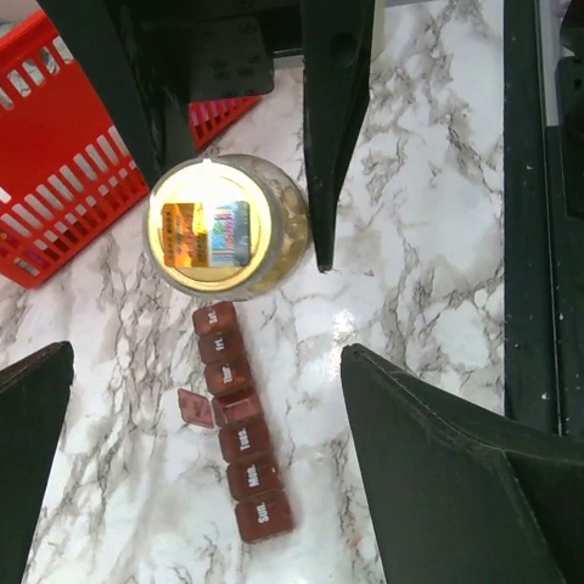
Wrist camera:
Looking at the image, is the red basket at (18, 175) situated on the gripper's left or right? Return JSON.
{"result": "left"}

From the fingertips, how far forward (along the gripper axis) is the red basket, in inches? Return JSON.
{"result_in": 11.4}

